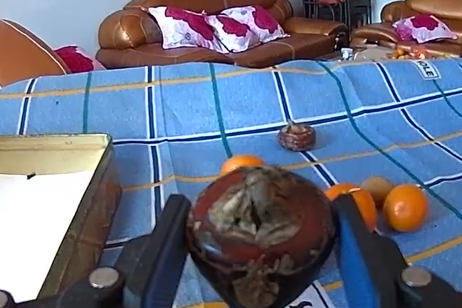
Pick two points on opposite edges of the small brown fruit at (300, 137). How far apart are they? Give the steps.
Physical size ≈ 4.1 cm
Edge pixels: (277, 137), (316, 137)
Size in pixels = 316 − 277 = 39 px
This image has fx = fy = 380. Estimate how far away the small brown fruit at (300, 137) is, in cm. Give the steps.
Depth = focal length × physical size ÷ size in pixels = 380 × 4.1 ÷ 39 = 39.9 cm
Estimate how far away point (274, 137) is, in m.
0.424
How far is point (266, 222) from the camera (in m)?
0.097
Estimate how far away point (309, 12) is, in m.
4.169
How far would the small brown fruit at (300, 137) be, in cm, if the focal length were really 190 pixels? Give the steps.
Depth = focal length × physical size ÷ size in pixels = 190 × 4.1 ÷ 39 = 20.0 cm
